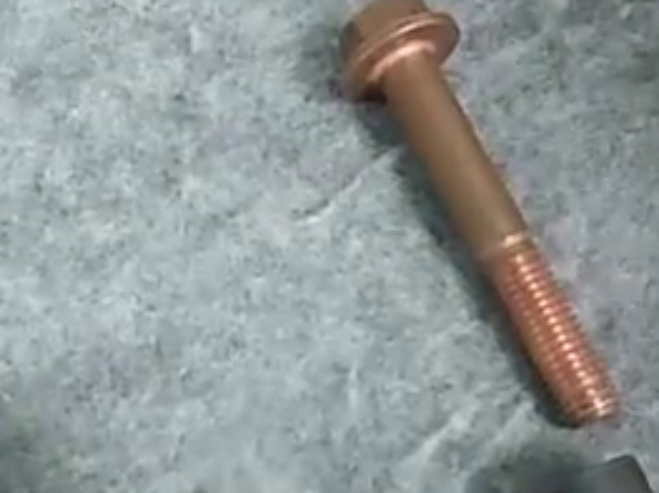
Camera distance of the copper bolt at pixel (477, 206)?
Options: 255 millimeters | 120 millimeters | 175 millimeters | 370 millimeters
175 millimeters
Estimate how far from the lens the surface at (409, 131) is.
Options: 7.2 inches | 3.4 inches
7.2 inches
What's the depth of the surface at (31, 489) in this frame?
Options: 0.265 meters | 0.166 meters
0.166 meters
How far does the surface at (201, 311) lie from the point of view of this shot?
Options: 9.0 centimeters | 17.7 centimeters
17.7 centimeters
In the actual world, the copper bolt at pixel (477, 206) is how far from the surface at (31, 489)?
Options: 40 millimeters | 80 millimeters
80 millimeters
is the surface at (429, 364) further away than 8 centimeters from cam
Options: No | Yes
Yes
